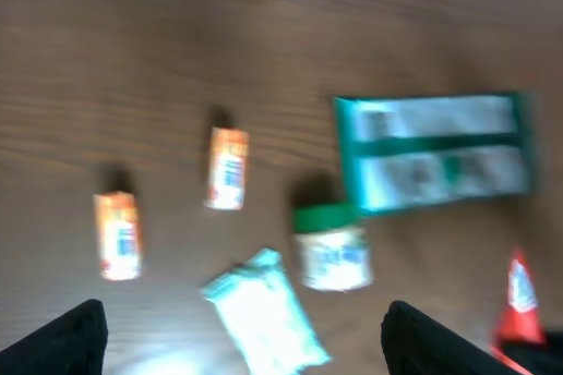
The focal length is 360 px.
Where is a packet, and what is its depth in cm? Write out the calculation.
Pixel: (250, 293)
Edges: (235, 341), (298, 304)
Apparent size = sqrt((298 - 235)**2 + (341 - 304)**2) = 73 px
Real size ~ 7.7 cm
Depth = focal length * real size / apparent size = 360 * 7.7 / 73 = 38.0 cm
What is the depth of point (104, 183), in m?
0.352
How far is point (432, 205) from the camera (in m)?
0.452
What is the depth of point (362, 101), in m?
0.423
